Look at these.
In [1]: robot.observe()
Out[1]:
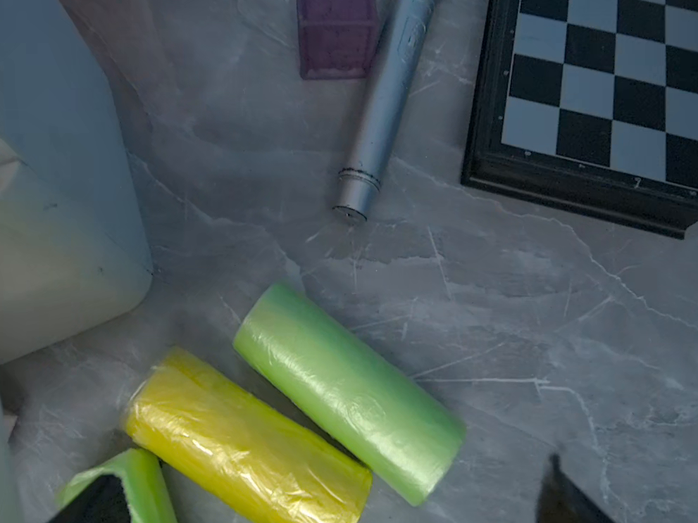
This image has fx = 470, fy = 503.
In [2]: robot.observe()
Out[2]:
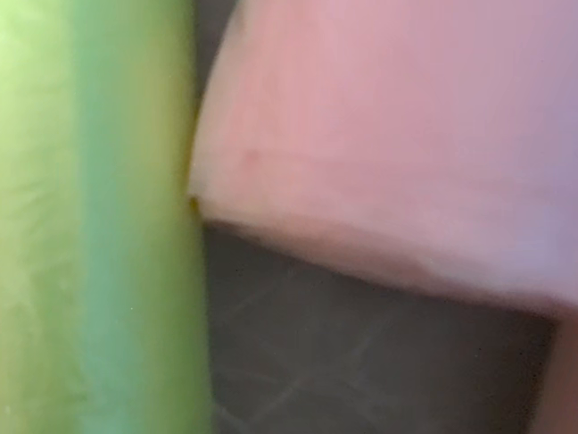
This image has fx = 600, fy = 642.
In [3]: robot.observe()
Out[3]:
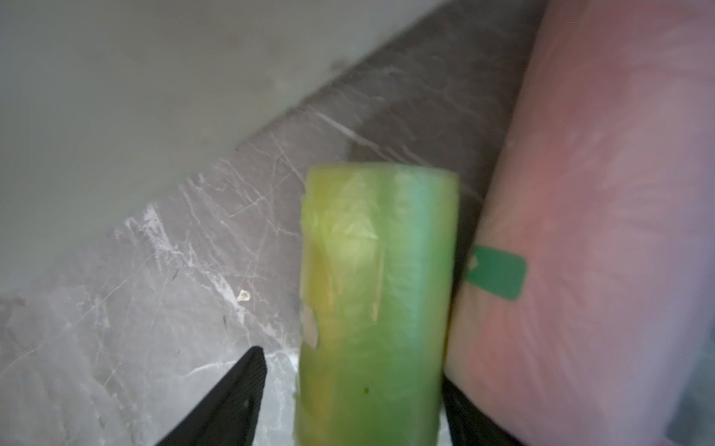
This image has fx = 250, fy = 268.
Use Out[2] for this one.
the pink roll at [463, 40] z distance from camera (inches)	2.6
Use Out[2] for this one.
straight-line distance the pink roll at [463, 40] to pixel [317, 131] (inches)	0.6
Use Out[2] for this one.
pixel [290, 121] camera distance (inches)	2.6
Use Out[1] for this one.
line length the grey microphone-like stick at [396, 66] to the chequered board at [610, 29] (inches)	6.3
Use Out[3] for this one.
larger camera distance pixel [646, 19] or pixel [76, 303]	pixel [76, 303]
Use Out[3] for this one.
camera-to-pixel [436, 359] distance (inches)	3.0
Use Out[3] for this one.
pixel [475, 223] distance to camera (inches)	3.8
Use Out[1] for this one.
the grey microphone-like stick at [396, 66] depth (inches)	13.1
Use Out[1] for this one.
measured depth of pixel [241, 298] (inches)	12.4
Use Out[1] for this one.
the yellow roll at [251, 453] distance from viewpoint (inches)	9.7
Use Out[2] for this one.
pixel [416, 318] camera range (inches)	4.3
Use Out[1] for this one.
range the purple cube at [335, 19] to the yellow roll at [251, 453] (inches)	10.3
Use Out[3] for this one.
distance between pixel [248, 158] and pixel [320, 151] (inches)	1.5
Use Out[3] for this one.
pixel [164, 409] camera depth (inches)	5.8
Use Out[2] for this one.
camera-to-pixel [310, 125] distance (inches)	2.6
